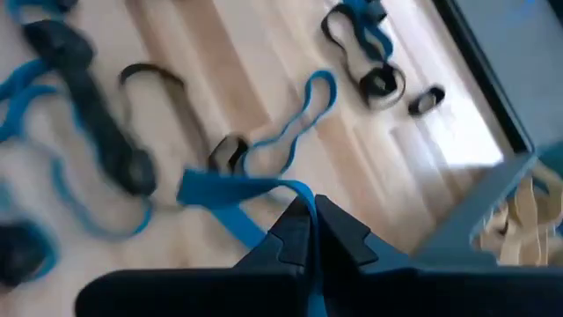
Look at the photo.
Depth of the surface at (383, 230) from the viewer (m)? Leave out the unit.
0.319
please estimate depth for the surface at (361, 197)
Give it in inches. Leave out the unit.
12.6
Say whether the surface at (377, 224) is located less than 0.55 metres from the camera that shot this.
yes
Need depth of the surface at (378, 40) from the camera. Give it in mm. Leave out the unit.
370
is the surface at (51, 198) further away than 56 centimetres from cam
no
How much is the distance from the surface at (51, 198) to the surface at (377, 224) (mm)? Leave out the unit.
311
